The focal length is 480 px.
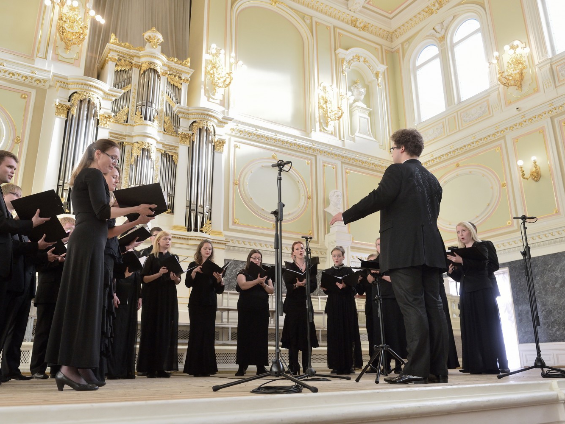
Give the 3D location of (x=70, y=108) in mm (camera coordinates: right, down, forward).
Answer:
(-3505, -1713, 7811)

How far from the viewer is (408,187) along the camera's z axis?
3.01m

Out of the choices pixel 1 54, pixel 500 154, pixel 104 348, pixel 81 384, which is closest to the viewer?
pixel 81 384

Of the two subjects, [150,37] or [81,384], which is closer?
[81,384]

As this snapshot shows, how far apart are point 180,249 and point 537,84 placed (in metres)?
7.24

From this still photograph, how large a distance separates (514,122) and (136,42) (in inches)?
302

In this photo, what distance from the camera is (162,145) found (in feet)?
28.7

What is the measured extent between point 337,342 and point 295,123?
6577 millimetres

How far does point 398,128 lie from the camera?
11.9m

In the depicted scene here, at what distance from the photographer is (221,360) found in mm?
5747

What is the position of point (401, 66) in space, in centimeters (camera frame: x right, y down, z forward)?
(305, -373, 1236)

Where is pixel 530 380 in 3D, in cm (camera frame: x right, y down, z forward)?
(142, 97, 279)

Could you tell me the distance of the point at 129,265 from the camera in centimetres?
367

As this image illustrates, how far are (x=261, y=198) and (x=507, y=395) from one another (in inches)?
300

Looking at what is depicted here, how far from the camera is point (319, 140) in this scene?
1058 centimetres

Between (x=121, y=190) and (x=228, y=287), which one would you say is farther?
(x=228, y=287)

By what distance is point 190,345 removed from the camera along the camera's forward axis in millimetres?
4505

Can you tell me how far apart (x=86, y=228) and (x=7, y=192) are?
1.52 metres

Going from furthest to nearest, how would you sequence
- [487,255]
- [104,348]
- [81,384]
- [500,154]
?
[500,154], [487,255], [104,348], [81,384]

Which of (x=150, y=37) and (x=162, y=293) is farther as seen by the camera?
(x=150, y=37)

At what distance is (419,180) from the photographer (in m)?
3.05

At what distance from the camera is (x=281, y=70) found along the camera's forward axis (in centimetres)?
1075

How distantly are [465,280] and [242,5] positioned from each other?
847 centimetres
